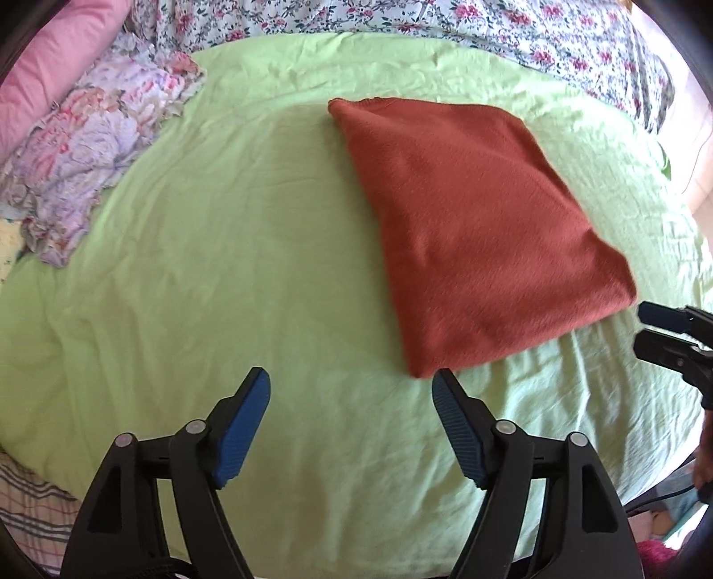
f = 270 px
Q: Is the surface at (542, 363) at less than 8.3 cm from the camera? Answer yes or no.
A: no
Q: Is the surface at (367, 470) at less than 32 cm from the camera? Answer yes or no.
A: yes
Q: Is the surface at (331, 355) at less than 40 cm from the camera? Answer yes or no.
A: yes
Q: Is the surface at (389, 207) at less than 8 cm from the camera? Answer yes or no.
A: no
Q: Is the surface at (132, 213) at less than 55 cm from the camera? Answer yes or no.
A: yes
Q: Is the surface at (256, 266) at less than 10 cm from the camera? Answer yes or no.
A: no
